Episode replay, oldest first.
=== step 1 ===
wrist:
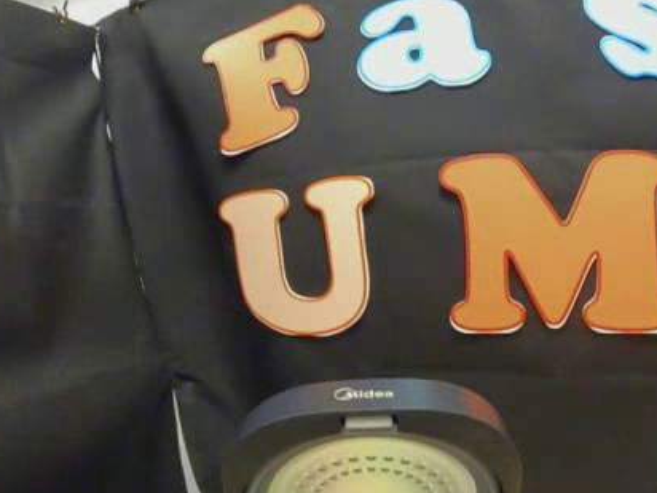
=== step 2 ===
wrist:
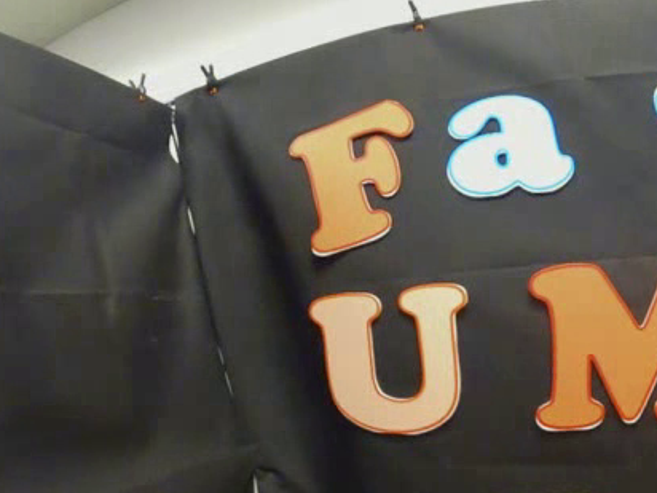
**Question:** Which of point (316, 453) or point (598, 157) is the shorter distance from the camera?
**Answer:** Point (598, 157)

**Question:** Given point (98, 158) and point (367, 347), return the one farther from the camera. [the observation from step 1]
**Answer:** Point (98, 158)

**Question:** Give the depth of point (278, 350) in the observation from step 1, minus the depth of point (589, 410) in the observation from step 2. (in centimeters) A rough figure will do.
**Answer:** 24 cm

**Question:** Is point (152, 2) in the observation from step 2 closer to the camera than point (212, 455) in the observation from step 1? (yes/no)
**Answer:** No

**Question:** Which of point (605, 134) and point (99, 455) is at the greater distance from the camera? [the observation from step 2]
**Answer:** Point (605, 134)

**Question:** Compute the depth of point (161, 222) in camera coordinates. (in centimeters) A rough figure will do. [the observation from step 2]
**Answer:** 113 cm

